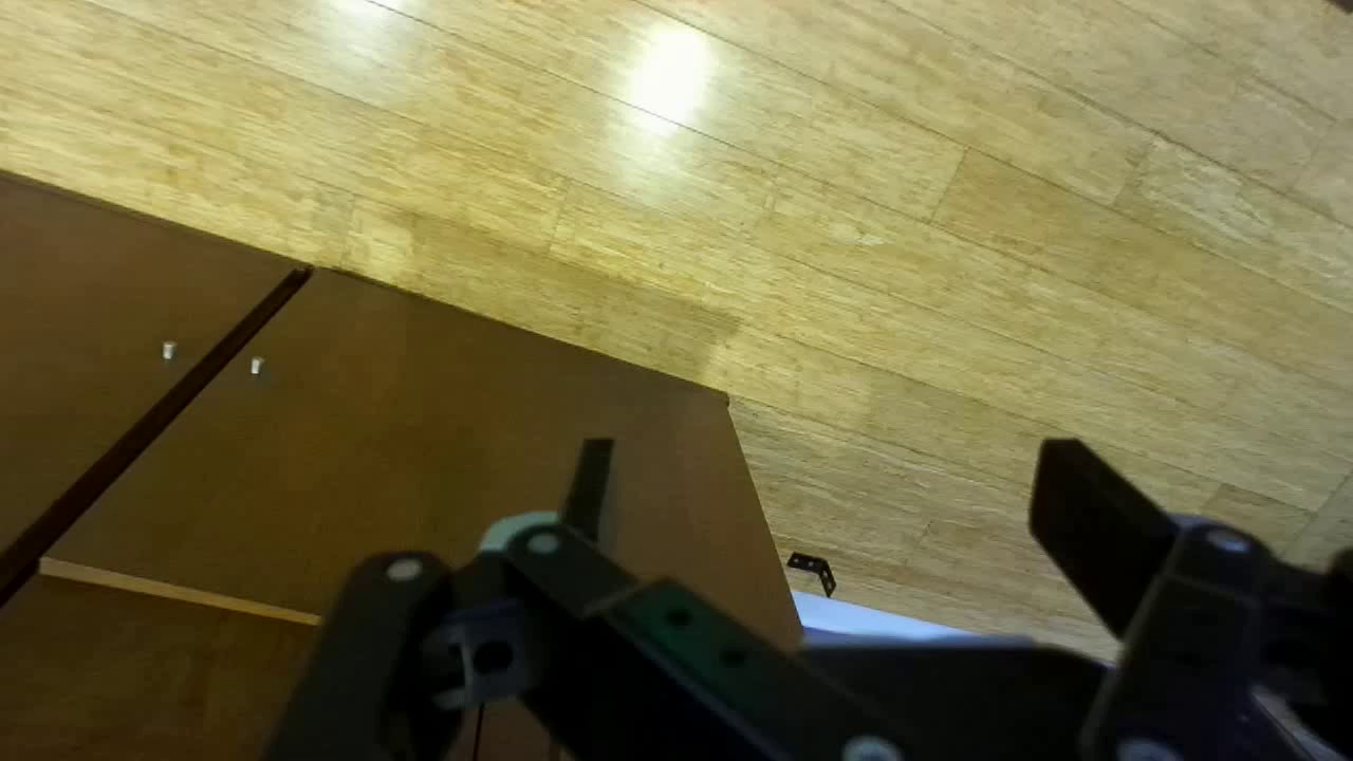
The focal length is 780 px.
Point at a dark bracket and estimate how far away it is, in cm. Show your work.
Location: (822, 569)
Endpoints: (793, 552), (835, 585)
Size in pixels = sqrt((835 - 793)^2 + (585 - 552)^2) = 53 px
True size: about 12.4 cm
Depth = focal length * true size / size in pixels = 780 * 12.4 / 53 = 182.5 cm
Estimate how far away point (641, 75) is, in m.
1.202
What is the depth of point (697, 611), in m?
0.094
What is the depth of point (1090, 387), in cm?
157.9
